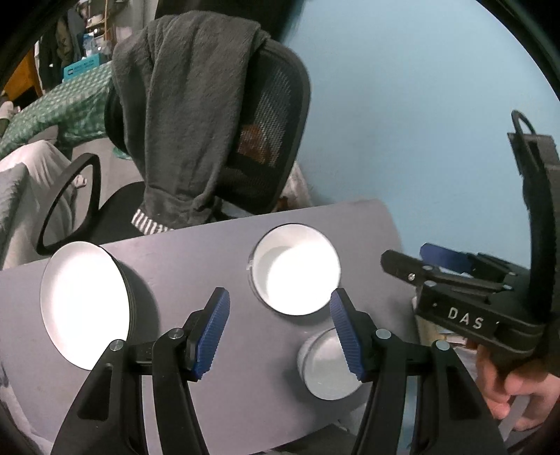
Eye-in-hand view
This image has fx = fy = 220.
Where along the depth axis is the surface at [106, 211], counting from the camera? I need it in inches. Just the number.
17.7
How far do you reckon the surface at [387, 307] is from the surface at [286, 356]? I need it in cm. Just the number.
21.6
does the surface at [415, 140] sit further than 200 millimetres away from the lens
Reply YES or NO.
YES
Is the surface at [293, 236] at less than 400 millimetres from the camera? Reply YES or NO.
YES
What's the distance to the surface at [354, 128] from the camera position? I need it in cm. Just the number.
47.4
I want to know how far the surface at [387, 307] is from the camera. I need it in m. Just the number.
0.360
